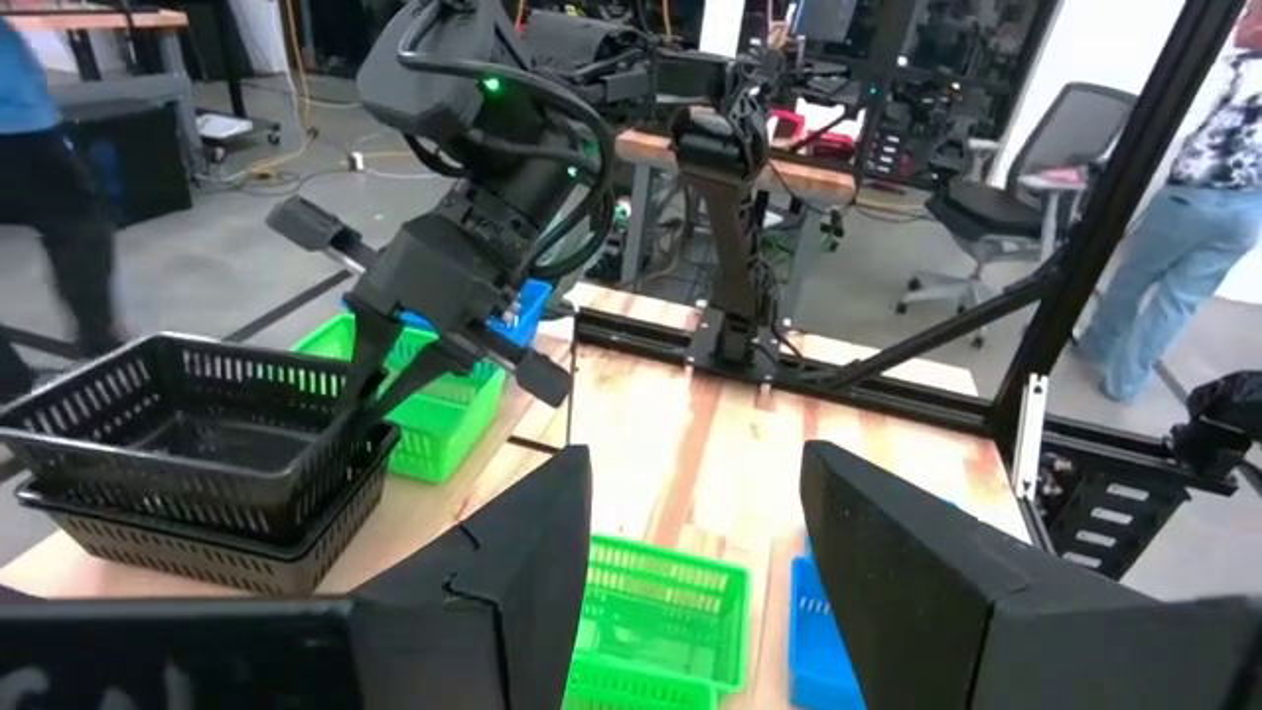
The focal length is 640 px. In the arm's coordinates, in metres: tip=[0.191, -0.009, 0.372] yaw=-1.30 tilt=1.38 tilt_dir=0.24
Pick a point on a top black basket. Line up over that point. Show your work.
Top black basket: pixel (188, 403)
Spot straight below the gripper: below the image
Error right in the image ≈ -0.275 m
Error up in the image ≈ 0.252 m
Image right, in the arm's axes = (cos(yaw), sin(yaw)) = (cos(-1.30), sin(-1.30)) = (0.267, -0.964)
Image up, in the arm's axes = (-sin(yaw), cos(yaw)) = (0.964, 0.267)
Move = error right × image right + error up × image up = -0.275 × (0.267, -0.964) + 0.252 × (0.964, 0.267) = (0.170, 0.332) m
Goal = tip + move = (0.191, -0.009) + (0.170, 0.332) = (0.361, 0.323) m
Distance to move = √(0.170² + 0.332²) = 0.373 m
Lined up before the move (within 0.02 m)? 0.373 ≥ 0.02, so no
